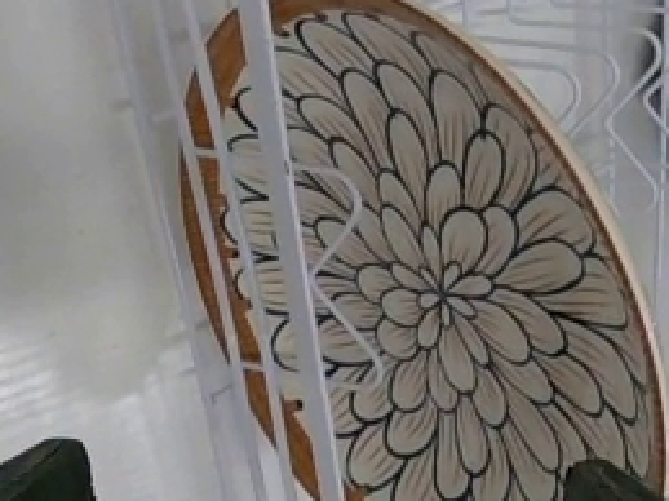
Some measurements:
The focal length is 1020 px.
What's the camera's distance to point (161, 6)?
~0.346 metres.
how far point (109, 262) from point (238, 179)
~0.056 metres.
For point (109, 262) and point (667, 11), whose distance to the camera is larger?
Point (667, 11).
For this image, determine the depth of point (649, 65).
~0.589 metres.
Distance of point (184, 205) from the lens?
~0.380 metres.
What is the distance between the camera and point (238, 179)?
~0.360 metres.
